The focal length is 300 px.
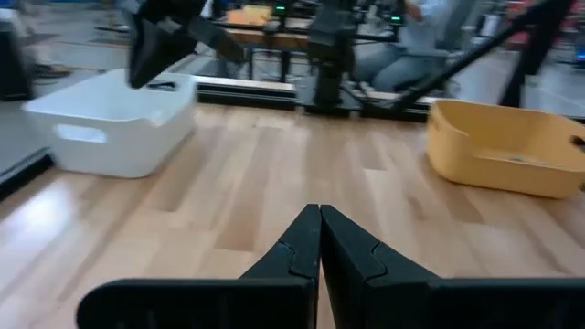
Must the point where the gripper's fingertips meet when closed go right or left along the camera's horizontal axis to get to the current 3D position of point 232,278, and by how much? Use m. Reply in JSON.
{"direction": "left", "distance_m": 0.064}

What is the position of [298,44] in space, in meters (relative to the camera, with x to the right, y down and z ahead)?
(0.021, -0.612, 1.475)

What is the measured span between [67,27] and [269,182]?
237.81 inches

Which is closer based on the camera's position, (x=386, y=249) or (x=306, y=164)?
(x=386, y=249)

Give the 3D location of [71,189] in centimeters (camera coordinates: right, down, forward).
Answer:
(-25.8, 2.6, 34.0)

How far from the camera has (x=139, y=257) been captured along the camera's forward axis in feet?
0.88

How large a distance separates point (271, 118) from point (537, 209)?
0.43 m

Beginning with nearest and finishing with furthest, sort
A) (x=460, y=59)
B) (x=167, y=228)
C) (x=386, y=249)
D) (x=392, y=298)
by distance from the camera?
(x=392, y=298) < (x=386, y=249) < (x=167, y=228) < (x=460, y=59)

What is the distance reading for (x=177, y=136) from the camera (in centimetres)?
43.2

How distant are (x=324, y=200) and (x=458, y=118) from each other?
0.29 m

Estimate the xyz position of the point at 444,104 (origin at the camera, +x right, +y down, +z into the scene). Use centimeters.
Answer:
(24.4, -10.1, 47.7)

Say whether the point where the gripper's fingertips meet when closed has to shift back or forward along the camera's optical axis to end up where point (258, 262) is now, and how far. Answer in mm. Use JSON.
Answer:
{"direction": "back", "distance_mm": 45}

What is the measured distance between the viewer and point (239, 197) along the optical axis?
1.159 ft

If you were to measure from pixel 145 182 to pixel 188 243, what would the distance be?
12.4cm

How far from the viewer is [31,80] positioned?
271.3 centimetres

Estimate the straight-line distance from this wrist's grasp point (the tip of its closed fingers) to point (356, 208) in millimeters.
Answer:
251

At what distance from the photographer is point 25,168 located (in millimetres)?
340

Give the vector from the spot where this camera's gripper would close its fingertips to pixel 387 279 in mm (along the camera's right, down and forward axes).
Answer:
(8, 3, -53)

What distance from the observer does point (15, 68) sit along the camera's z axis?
2.58m

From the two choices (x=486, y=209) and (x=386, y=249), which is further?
(x=486, y=209)

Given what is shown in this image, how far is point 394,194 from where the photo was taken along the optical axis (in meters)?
0.38

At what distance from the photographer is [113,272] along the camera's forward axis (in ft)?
0.83

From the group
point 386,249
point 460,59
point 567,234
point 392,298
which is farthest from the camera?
point 460,59

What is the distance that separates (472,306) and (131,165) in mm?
386

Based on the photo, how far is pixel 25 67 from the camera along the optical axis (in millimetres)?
2620

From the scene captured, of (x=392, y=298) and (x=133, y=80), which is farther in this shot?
(x=133, y=80)

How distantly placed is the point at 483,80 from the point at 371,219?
3865mm
